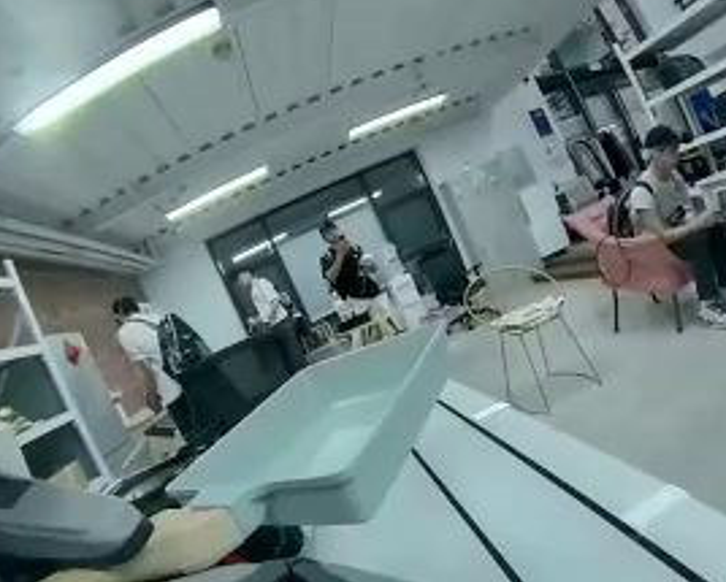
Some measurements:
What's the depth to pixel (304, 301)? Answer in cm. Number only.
483.1

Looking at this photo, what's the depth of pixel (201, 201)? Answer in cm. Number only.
432.0

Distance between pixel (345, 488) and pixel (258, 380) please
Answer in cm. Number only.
155.1

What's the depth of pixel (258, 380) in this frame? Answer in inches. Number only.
64.8

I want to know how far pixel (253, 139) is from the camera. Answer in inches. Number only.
161.7

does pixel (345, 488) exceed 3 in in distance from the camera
yep

